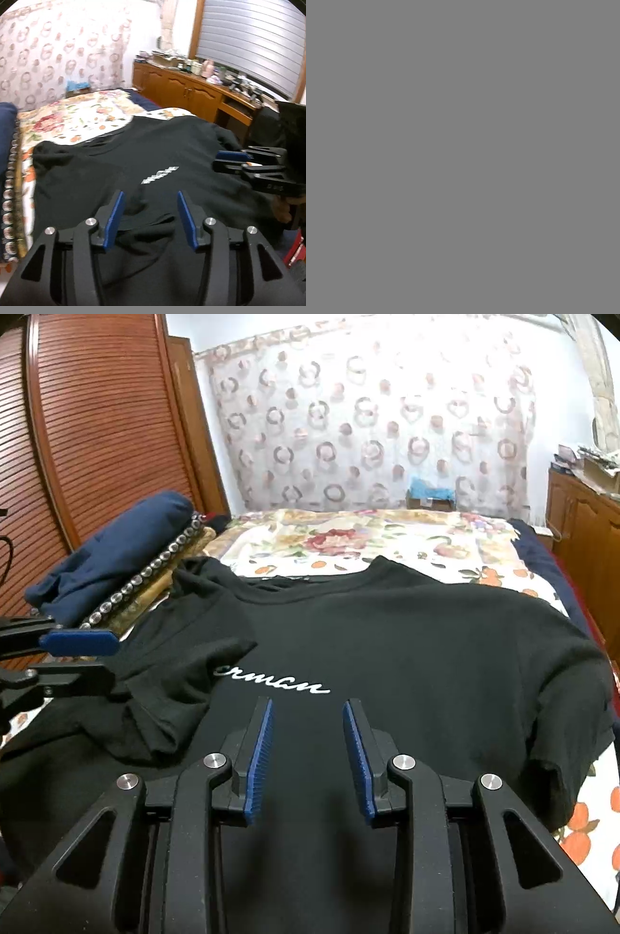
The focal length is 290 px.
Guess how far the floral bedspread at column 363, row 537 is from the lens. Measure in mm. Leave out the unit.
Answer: 1125
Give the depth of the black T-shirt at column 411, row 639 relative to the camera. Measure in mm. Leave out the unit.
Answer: 224
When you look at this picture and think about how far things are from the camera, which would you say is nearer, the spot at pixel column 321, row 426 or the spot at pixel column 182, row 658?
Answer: spot at pixel column 182, row 658
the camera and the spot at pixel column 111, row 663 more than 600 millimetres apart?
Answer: No.
